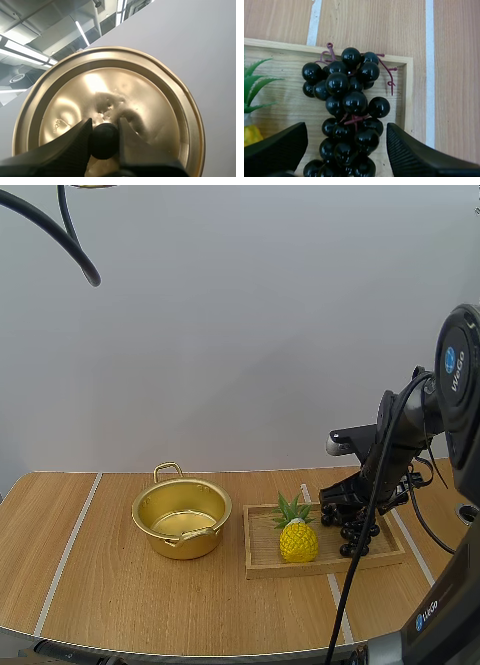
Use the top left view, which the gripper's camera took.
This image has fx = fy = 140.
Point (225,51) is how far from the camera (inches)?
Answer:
14.5 inches.
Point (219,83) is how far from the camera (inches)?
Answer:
13.8 inches.
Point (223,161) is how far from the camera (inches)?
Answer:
11.9 inches.
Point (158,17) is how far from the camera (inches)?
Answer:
15.2 inches.
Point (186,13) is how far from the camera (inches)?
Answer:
15.4 inches.
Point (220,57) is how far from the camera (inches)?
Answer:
14.4 inches.
